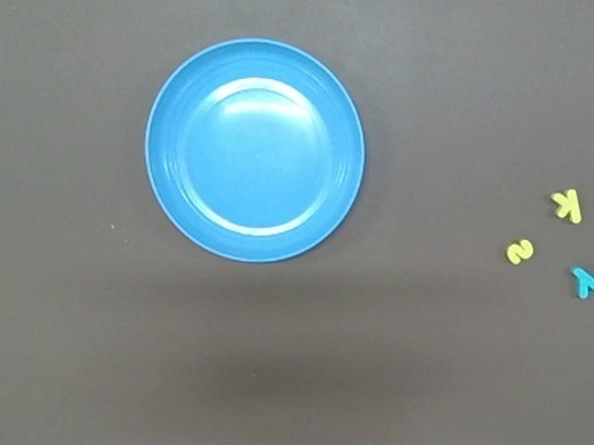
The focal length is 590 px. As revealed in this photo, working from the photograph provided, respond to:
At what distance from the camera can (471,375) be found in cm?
58.3

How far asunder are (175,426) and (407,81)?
1.361 ft

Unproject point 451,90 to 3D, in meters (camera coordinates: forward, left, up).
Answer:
(0.553, -0.143, 0.121)

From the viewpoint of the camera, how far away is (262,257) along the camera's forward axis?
557mm

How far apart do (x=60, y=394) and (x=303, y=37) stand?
430 mm

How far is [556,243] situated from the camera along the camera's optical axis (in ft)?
1.853

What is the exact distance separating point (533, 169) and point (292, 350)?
0.961 feet

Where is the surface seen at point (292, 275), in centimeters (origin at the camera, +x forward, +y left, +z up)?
(57.9, 0.4, -5.3)

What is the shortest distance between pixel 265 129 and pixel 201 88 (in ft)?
0.222

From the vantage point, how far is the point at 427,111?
0.556m

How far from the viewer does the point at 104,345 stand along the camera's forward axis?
595 millimetres

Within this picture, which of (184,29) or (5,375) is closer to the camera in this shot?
(184,29)

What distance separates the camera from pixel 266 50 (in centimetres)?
54.1

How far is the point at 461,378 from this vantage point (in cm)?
58.4

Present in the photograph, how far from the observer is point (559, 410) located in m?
0.584

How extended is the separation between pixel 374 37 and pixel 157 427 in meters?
0.442

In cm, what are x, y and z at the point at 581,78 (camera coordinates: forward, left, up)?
(54.7, -26.2, 13.2)

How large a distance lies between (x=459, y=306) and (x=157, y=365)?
1.023 feet

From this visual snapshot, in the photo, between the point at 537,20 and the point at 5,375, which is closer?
the point at 537,20

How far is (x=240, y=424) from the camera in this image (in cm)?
59.9
